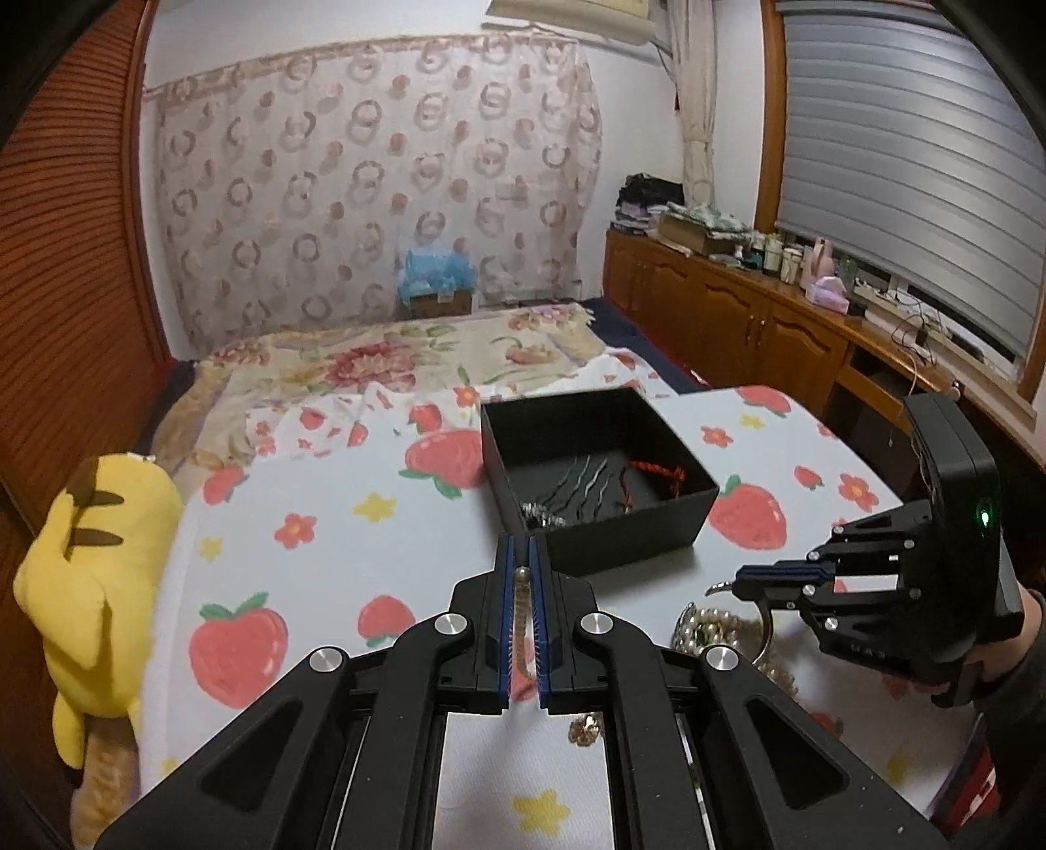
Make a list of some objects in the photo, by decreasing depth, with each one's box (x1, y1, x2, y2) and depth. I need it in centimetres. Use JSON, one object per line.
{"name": "wooden cabinet", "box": [603, 233, 643, 316], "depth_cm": 205.3}
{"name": "cardboard box", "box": [401, 290, 473, 319], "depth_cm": 182.9}
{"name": "wooden cabinet", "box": [684, 274, 767, 387], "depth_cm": 152.4}
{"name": "cardboard box", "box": [657, 214, 741, 256], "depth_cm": 148.3}
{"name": "wooden cabinet", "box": [752, 302, 847, 416], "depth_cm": 116.7}
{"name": "black open box", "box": [481, 388, 718, 577], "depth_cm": 32.0}

